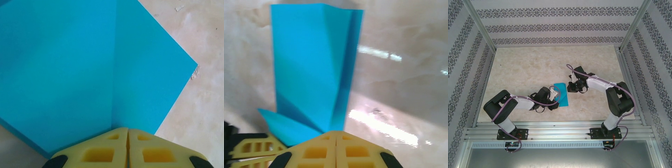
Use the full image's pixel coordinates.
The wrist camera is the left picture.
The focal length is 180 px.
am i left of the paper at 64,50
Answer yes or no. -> No.
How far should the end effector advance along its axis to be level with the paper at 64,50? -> Around 0.8 centimeters.
